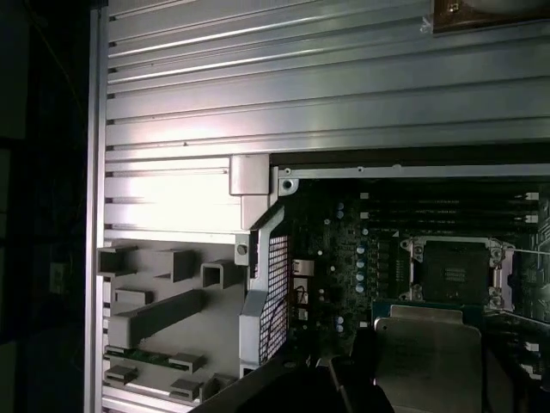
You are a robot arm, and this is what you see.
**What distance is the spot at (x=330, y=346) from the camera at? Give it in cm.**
34.6 cm

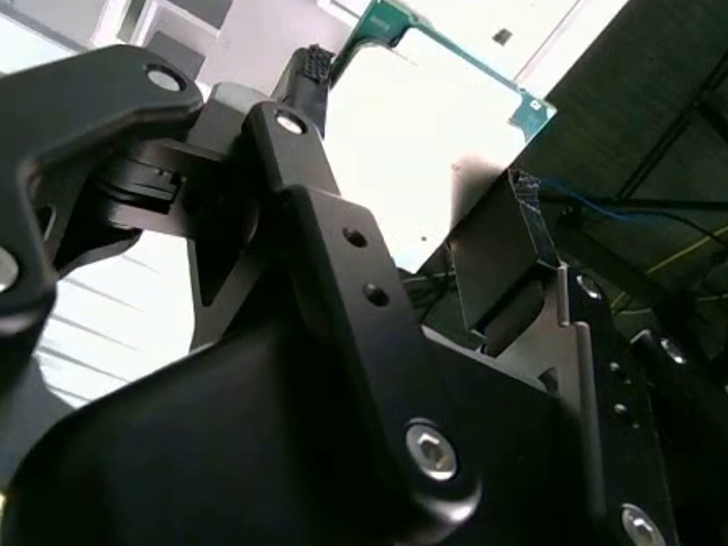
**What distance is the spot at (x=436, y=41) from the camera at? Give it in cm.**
14.4 cm

